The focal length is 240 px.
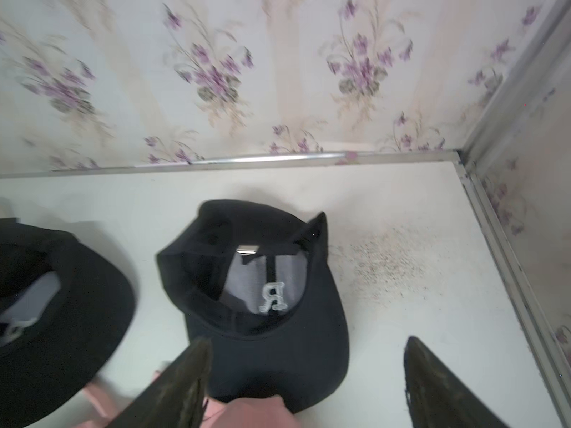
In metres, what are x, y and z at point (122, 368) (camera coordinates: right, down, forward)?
(-0.190, 0.170, 0.296)

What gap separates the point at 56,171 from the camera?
499 millimetres

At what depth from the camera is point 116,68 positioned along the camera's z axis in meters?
0.360

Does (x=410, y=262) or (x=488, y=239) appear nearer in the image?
(x=410, y=262)

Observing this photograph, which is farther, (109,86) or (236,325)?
(109,86)

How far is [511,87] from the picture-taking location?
32.0 cm

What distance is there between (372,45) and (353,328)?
0.342 m

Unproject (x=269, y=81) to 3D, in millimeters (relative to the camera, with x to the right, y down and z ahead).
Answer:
(-22, -187, 363)

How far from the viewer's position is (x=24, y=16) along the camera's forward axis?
12.44 inches

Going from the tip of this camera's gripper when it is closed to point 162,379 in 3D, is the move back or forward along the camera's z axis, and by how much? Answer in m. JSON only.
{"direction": "back", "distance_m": 0.020}

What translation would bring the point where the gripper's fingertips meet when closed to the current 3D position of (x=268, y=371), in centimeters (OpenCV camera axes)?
(-2.4, 10.4, 15.8)

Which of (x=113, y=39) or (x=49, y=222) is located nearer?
(x=113, y=39)

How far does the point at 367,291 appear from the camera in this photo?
0.997 feet

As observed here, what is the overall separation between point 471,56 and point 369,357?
388 millimetres

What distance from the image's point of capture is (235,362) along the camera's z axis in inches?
10.34

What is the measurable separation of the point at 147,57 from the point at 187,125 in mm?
105

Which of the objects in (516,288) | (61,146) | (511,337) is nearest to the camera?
(511,337)

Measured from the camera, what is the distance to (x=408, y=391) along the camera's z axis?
8.8 centimetres

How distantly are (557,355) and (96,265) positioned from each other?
610 mm

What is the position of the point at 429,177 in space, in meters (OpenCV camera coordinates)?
(0.240, -0.057, 0.382)

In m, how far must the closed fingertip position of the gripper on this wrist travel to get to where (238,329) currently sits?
0.202

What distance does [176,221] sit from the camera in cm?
39.3

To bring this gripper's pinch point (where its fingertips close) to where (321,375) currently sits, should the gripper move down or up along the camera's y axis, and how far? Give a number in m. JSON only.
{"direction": "down", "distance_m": 0.097}

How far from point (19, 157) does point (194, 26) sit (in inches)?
17.45

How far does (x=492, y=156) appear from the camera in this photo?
0.385 meters

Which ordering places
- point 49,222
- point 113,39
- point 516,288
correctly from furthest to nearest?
point 49,222 > point 113,39 > point 516,288

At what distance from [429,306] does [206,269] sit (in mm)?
286
